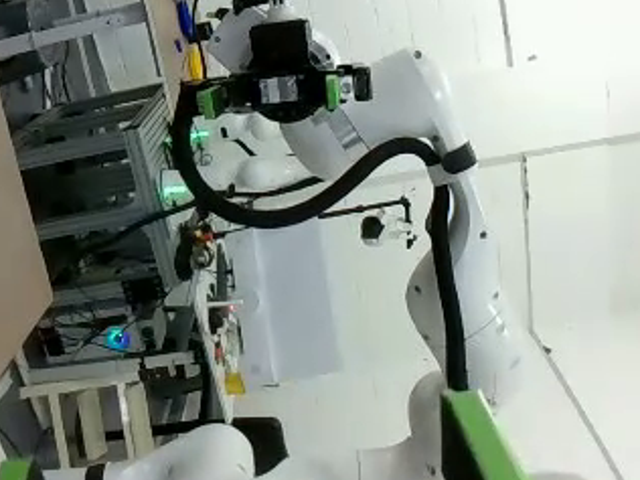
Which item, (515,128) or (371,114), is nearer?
(371,114)

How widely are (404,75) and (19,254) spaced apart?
21.59 inches

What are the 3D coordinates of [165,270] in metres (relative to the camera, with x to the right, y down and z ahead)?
(-0.464, 0.092, 2.175)

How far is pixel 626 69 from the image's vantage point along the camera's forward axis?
138.04 inches

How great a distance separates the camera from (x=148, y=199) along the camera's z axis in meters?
2.17

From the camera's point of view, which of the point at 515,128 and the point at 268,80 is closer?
the point at 268,80

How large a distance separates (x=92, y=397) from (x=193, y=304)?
426 millimetres

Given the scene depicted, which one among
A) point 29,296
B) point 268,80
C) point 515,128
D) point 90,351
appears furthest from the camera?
point 515,128

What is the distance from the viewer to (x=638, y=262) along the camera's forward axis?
12.433ft

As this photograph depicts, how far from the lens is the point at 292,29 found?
0.64m

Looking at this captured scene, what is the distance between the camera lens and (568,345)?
143.08 inches

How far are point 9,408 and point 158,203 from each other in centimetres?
76.4

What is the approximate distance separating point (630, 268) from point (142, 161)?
9.245ft

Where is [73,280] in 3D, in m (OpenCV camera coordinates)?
(-0.786, 0.132, 2.262)

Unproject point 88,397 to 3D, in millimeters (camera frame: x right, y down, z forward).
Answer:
(-697, 486, 2122)

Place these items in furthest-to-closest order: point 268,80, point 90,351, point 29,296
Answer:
point 90,351
point 29,296
point 268,80

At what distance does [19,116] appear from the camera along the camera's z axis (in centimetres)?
260.4

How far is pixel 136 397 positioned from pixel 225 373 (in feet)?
0.95

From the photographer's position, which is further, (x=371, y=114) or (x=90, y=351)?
(x=90, y=351)

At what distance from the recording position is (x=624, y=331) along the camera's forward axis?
364.1cm

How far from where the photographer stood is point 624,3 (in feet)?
11.19

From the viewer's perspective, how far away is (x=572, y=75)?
11.525ft

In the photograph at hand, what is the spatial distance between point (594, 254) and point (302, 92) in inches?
136.89
